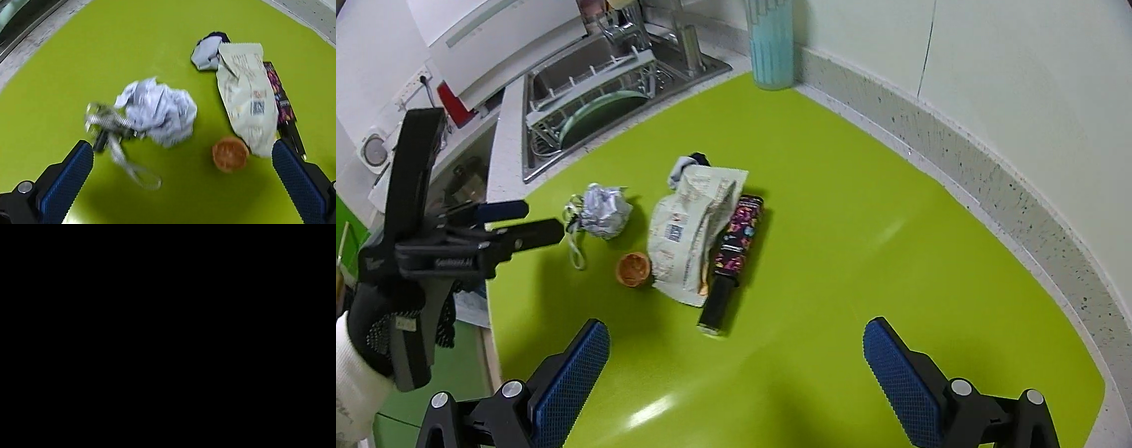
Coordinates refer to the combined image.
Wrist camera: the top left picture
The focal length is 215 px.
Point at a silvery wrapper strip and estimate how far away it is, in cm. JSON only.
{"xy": [118, 153], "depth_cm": 16.7}
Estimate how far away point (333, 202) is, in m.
0.057
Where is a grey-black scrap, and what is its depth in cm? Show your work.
Position in the image: (209, 51)
Opposite edges: (196, 44), (218, 55)
Size in the image = √((218 - 196)² + (55 - 44)²) = 25 px
Actual size ≈ 2.6 cm
Depth = focal length · actual size / size in the image = 215 · 2.6 / 25 = 22.4 cm
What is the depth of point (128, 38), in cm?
24.6
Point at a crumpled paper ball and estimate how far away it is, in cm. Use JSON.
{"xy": [160, 110], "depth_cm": 16.3}
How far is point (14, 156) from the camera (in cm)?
14.5
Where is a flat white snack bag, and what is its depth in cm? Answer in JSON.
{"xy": [247, 96], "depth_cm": 19.7}
